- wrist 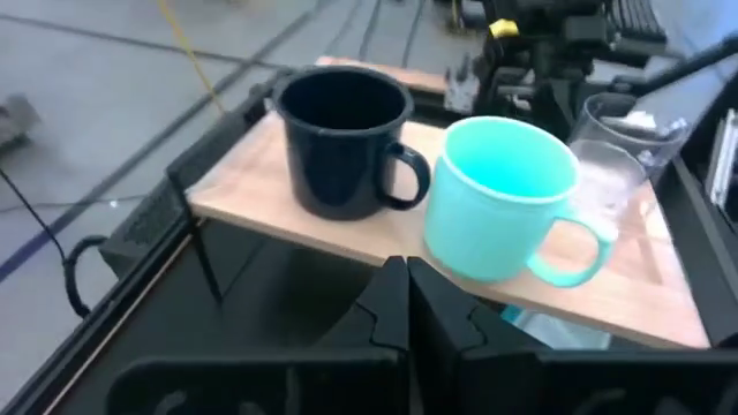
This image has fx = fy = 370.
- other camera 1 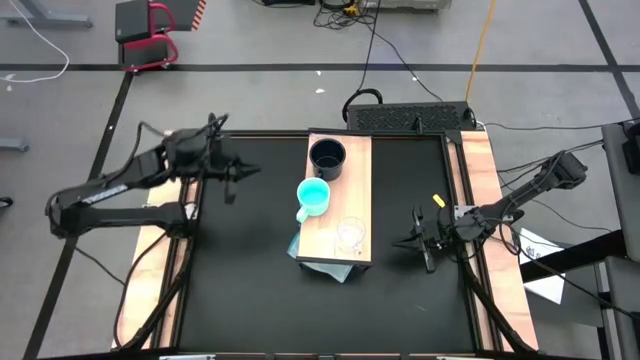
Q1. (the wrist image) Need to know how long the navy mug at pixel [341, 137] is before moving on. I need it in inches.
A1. roughly 4.8 inches

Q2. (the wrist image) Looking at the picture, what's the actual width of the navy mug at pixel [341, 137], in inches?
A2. roughly 3.3 inches

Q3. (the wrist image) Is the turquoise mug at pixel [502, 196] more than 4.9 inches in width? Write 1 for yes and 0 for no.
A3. 0

